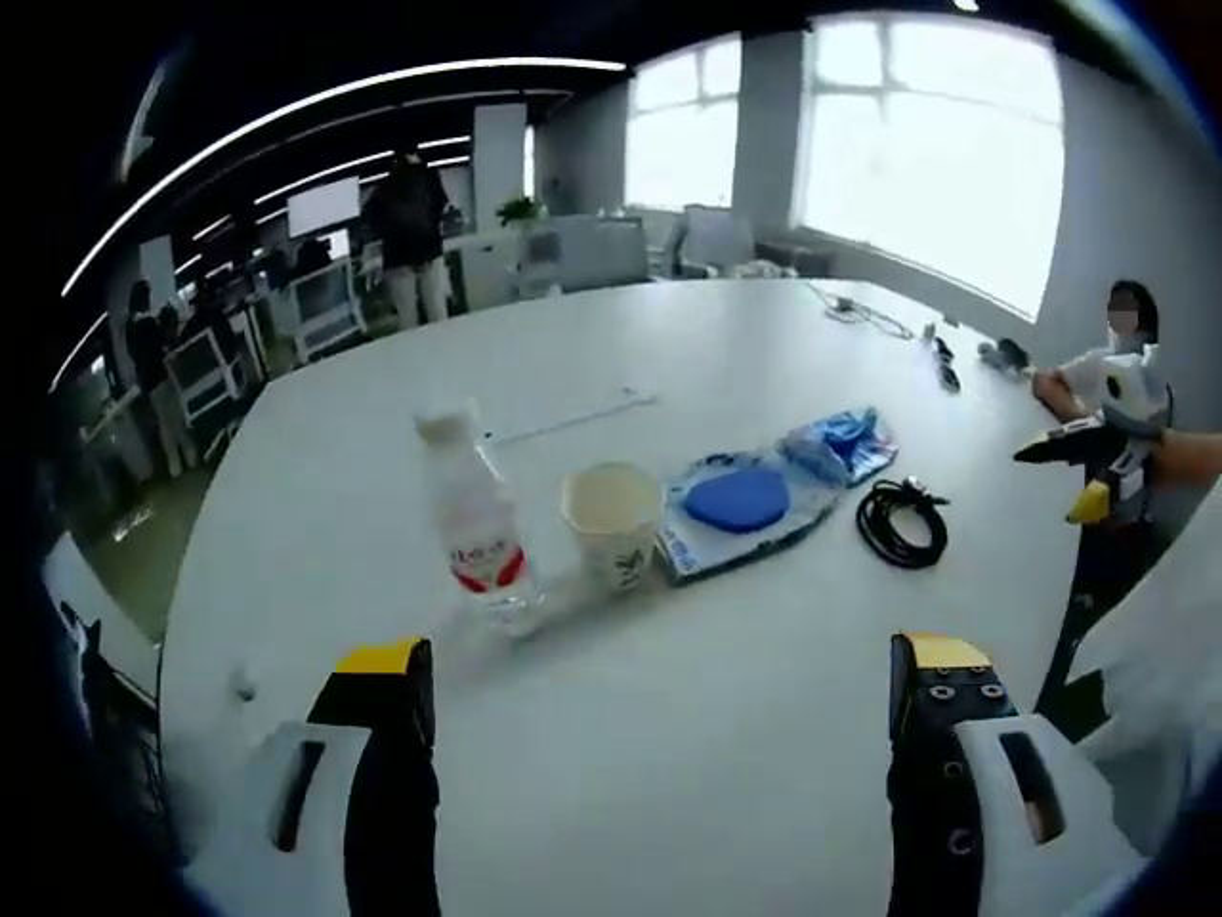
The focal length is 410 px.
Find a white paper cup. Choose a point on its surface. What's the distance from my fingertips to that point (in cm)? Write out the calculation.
Where the fingertips would meet: at (642, 627), depth ≈ 12.4 cm
White paper cup: at (608, 501), depth ≈ 29.3 cm
Ahead = object depth - fingertip depth = 29.3 - 12.4 = 16.9 cm
Right of the fingertips ≈ -2.8 cm
Down from the fingertips ≈ -2.9 cm
Distance = √(ahead² + right² + down²) = √(16.9² + (-2.8)² + (-2.9)²) = 17.4 cm
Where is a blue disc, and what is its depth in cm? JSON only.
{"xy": [745, 501], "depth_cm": 36.9}
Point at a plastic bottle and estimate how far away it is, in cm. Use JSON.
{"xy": [468, 491], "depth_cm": 18.4}
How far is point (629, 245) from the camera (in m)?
1.887
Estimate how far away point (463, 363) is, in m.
0.630
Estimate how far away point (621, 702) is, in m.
0.232
